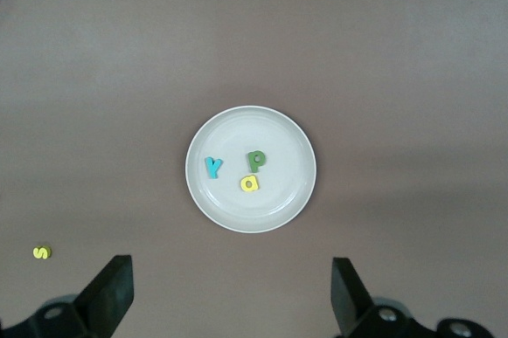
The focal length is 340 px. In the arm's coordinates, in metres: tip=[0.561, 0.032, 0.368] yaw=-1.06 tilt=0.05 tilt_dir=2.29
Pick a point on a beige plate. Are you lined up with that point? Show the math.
Beige plate: pixel (251, 127)
Going straight down, the gripper lands at: (259, 150)
Error right in the image ≈ -0.012 m
Error up in the image ≈ 0.035 m
Image right, in the arm's axes = (cos(yaw), sin(yaw)) = (cos(-1.06), sin(-1.06)) = (0.489, -0.872)
Image up, in the arm's axes = (-sin(yaw), cos(yaw)) = (0.872, 0.489)
Move = error right · image right + error up · image up = -0.012 · (0.489, -0.872) + 0.035 · (0.872, 0.489) = (0.025, 0.028) m
Target = tip + move = (0.561, 0.032) + (0.025, 0.028) = (0.586, 0.060) m
Length of the move = √(0.025² + 0.028²) = 0.038 m
Lined up (within 0.02 m)? 0.038 ≥ 0.02, so no
